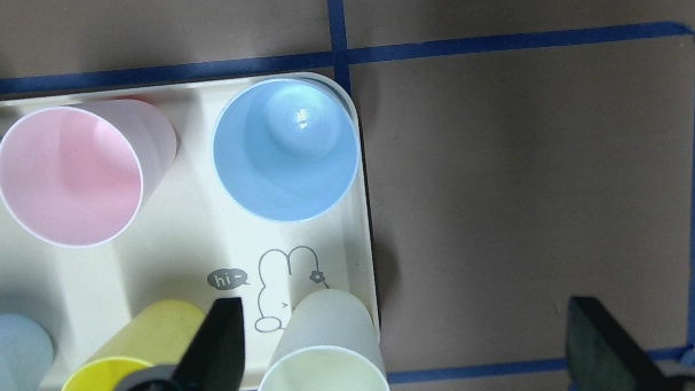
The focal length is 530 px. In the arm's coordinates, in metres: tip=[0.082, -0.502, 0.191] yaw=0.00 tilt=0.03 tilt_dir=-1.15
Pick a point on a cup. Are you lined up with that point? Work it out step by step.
Cup: pixel (83, 166)
Where the gripper would land: (385, 159)
Offset right in the image ≈ -0.190 m
Offset up in the image ≈ 0.006 m
Image right, in the arm's axes = (cos(yaw), sin(yaw)) = (cos(0.00), sin(0.00)) = (1.000, 0.000)
Image up, in the arm's axes = (-sin(yaw), cos(yaw)) = (0.000, 1.000)
Move = offset right * image right + offset up * image up = -0.190 * (1.000, 0.000) + 0.006 * (0.000, 1.000) = (-0.190, 0.006) m
Goal = tip + move = (0.082, -0.502) + (-0.190, 0.006) = (-0.108, -0.496) m
Length of the move = sqrt((-0.190)^2 + 0.006^2) = 0.190 m
Lined up (within 0.02 m)? 0.190 >= 0.02, so no
